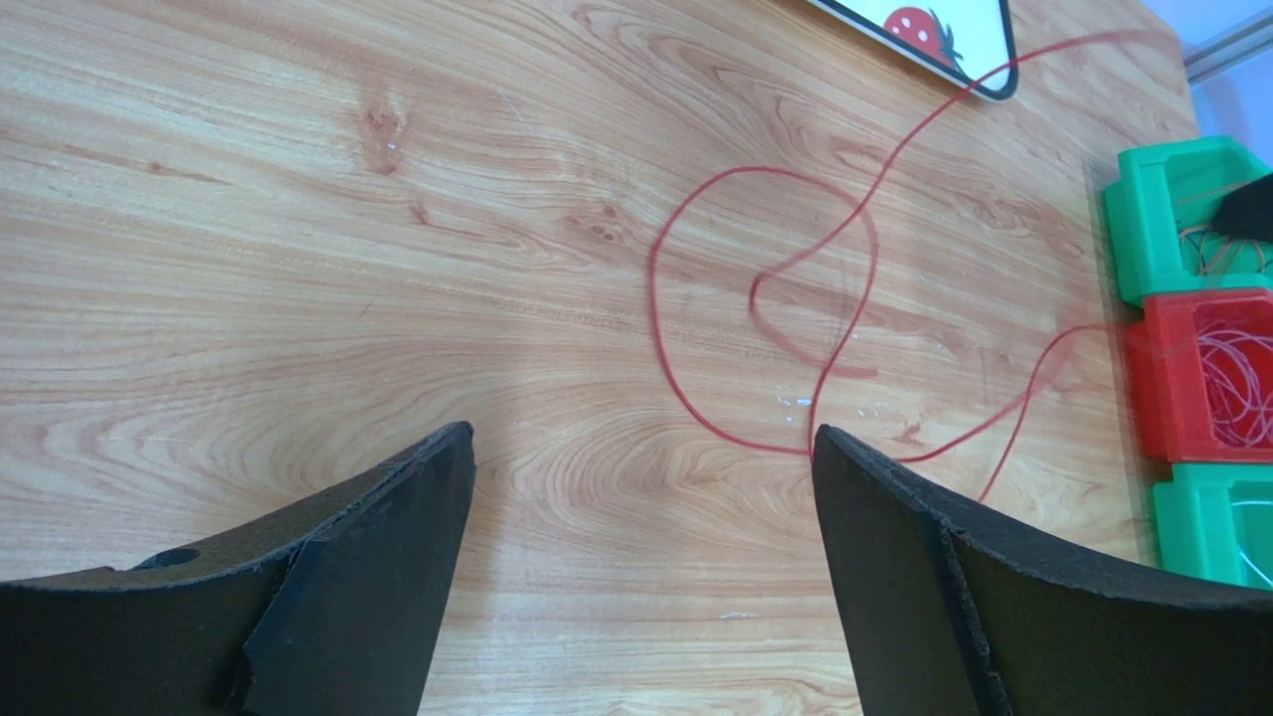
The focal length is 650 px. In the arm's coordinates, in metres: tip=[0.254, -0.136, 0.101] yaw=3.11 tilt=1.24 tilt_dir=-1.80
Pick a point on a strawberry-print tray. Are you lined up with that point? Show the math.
Strawberry-print tray: pixel (952, 33)
Where the gripper would land if it went straight down: (511, 486)
Error right in the picture ≈ 0.286 m
Error up in the picture ≈ 0.332 m
Picture right, in the arm's axes = (cos(yaw), sin(yaw)) = (cos(3.11), sin(3.11)) = (-1.000, 0.032)
Picture up, in the arm's axes = (-sin(yaw), cos(yaw)) = (-0.032, -1.000)
Move = error right × picture right + error up × picture up = 0.286 × (-1.000, 0.032) + 0.332 × (-0.032, -1.000) = (-0.297, -0.323) m
Goal = tip + move = (0.254, -0.136) + (-0.297, -0.323) = (-0.043, -0.459) m
Distance to move = √((-0.297)² + (-0.323)²) = 0.439 m
Lined up (within 0.02 m)? 0.439 ≥ 0.02, so no
